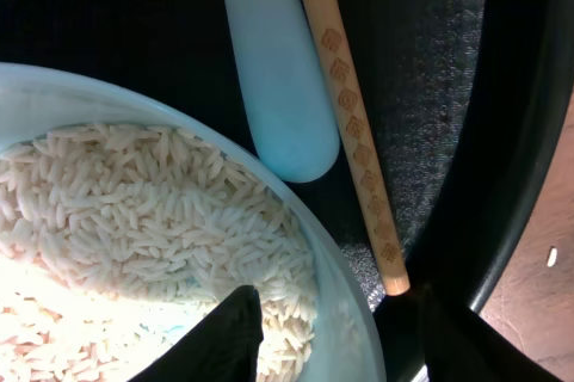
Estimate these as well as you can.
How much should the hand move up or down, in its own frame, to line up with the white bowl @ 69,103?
Up: 0.047 metres.
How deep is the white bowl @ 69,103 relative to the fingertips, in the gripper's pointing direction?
About 0.013 metres.
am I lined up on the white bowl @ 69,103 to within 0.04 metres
Nope.
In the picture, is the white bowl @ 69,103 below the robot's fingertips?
Nope.
